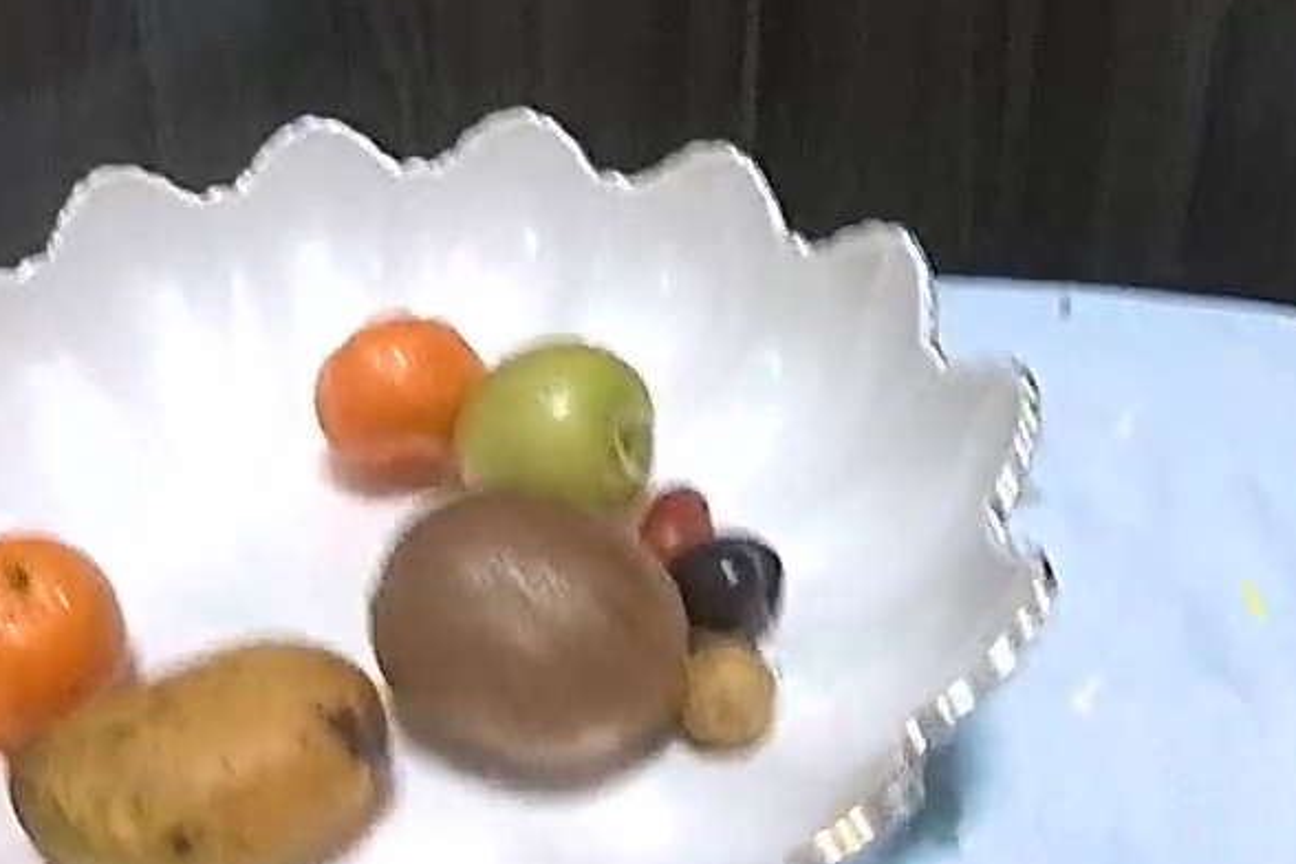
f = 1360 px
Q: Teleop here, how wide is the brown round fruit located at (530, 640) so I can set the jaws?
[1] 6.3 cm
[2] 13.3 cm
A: [1]
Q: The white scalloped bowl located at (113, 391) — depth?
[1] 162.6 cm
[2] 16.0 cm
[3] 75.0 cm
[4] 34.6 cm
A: [4]
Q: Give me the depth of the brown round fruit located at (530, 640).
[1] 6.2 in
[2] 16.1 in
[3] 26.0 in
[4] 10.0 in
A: [4]
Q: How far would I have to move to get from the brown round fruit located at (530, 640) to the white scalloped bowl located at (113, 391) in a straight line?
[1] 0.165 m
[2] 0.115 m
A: [1]
